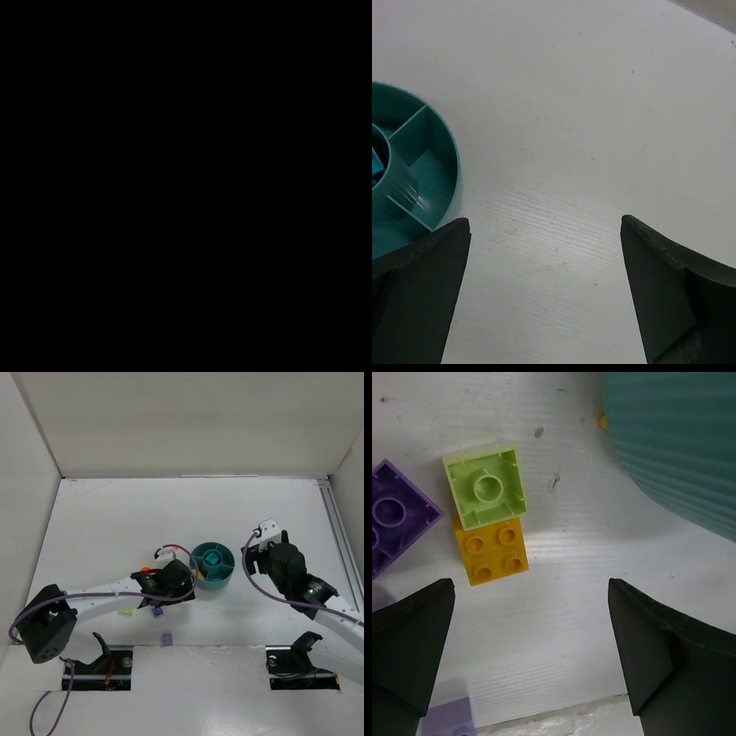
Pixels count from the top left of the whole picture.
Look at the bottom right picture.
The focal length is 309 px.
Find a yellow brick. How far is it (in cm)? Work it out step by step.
Pixel: (491, 550)
Opposite edges: (461, 552), (524, 540)
Size in the image = √((524 − 461)² + (552 − 540)²) = 64 px
Actual size ≈ 3.1 cm
Depth = focal length × actual size ÷ size in the image = 309 × 3.1 ÷ 64 = 15.0 cm
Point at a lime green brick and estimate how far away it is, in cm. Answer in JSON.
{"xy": [486, 487], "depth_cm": 13.9}
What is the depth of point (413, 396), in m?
0.13
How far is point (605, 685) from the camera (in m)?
0.25
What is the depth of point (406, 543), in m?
0.13
